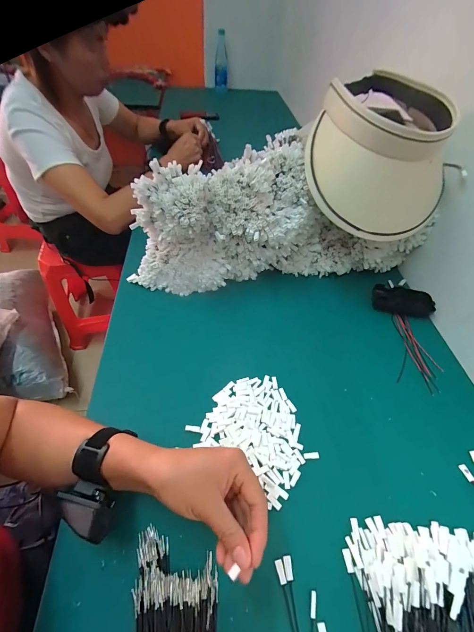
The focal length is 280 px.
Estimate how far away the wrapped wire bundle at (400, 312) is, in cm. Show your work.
Edge pixels: (390, 281), (431, 393)
Actual size: about 21.6 cm
Apparent size = sqrt((431 - 390)^2 + (393 - 281)^2) = 119 px
Distance from the camera = focal length * actual size / apparent size = 280 * 21.6 / 119 = 50.8 cm
